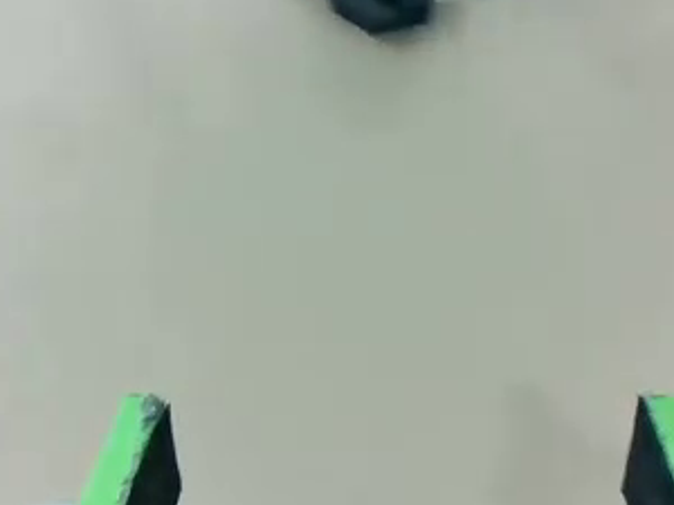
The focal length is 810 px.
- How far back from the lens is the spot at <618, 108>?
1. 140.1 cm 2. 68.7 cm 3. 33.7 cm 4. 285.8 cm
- 3
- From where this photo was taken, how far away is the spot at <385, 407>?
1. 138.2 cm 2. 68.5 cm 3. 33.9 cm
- 3
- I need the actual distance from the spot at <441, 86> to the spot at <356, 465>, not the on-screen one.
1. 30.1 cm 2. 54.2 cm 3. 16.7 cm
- 3
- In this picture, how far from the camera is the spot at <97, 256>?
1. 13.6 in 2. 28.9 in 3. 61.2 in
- 1
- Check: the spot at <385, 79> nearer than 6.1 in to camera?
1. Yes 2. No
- 2
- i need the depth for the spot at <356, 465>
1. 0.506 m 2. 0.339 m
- 2
